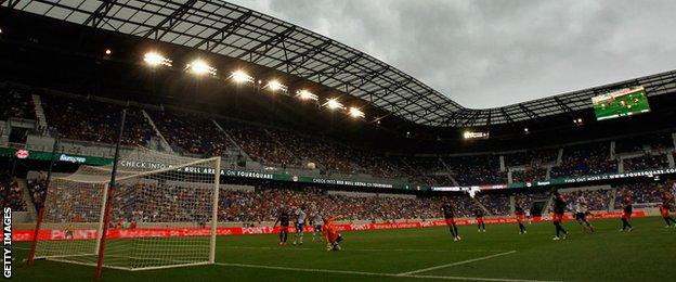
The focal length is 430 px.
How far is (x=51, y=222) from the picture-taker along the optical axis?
69.2 ft

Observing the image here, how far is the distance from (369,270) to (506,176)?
6418cm

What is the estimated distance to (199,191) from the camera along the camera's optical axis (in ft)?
75.2

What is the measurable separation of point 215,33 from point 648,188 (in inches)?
2227

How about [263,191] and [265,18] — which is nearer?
[265,18]

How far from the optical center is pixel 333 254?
1480 cm

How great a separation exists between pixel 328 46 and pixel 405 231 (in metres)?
16.8

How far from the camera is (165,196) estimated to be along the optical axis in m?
19.7

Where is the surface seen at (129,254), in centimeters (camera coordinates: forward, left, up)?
(1552, 752, -408)

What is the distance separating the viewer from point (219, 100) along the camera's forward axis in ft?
162

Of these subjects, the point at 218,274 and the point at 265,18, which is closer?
the point at 218,274

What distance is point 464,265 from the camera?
1009 cm

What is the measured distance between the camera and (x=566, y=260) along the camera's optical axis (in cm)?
998

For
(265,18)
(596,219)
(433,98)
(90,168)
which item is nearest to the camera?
(90,168)

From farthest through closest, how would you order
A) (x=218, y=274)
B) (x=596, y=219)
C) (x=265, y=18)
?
(x=596, y=219)
(x=265, y=18)
(x=218, y=274)

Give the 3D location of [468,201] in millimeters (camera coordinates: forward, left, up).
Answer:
(67750, -20557, -9468)

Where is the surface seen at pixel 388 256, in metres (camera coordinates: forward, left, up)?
(13.15, -1.54, -3.53)

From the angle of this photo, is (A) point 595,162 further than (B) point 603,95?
Yes

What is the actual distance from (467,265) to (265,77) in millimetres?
34802

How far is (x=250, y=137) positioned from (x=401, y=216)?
22.5 m

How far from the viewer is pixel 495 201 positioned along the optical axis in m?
67.6

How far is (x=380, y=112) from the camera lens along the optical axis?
54.6 m

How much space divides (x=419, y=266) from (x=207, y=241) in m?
18.5
